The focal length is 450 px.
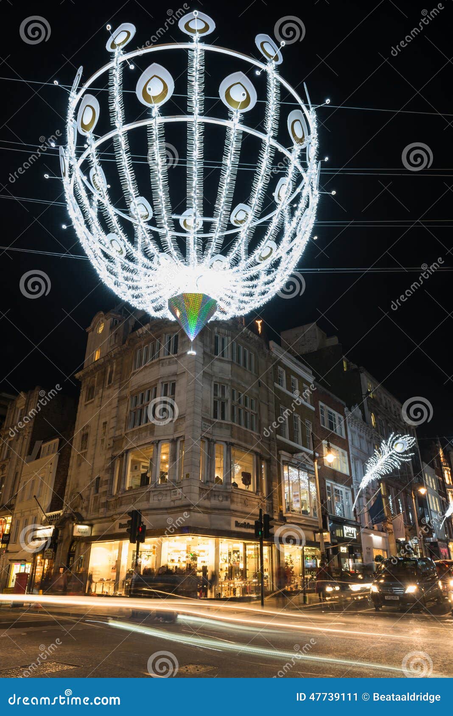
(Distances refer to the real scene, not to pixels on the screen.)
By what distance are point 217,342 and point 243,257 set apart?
67.1 ft

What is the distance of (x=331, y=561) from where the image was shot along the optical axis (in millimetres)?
31641

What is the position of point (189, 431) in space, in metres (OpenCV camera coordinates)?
(-2.18, 4.36, 26.59)

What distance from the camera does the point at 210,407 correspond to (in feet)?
91.8

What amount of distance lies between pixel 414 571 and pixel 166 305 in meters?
13.7

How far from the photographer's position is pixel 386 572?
17.3 meters

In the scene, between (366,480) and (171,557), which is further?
(366,480)

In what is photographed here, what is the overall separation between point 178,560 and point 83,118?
23.4m

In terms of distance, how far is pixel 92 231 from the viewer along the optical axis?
9.89m

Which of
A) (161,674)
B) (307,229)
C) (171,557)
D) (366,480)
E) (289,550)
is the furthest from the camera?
(366,480)

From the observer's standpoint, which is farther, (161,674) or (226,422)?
(226,422)

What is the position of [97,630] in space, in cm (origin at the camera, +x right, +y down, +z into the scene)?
(-324, 686, 1137)

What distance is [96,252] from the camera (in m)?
10.1

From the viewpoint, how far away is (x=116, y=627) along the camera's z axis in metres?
12.0

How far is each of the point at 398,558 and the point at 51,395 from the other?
35496mm

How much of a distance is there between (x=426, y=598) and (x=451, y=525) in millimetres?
66754

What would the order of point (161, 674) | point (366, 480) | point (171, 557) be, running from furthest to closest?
point (366, 480), point (171, 557), point (161, 674)

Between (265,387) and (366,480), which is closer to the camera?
(265,387)

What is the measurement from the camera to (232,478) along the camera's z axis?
92.8ft

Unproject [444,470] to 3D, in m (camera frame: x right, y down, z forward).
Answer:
(36.53, 18.78, 75.62)

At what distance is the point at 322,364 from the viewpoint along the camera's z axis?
4906 centimetres

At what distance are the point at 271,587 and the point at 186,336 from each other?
17.1 m

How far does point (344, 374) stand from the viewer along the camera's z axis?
4891 cm
